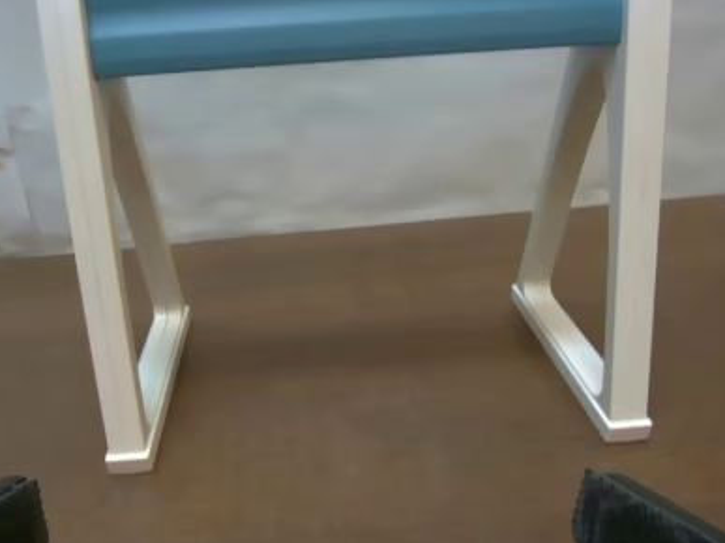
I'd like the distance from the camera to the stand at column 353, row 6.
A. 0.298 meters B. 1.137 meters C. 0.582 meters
A
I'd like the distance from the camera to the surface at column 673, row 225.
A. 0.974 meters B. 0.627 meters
B
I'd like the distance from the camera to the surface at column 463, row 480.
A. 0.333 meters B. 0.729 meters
A
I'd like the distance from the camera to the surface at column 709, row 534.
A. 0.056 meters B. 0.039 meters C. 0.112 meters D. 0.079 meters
D
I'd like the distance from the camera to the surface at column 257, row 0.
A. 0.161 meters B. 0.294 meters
B
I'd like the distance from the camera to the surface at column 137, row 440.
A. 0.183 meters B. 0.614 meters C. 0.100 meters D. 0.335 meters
D
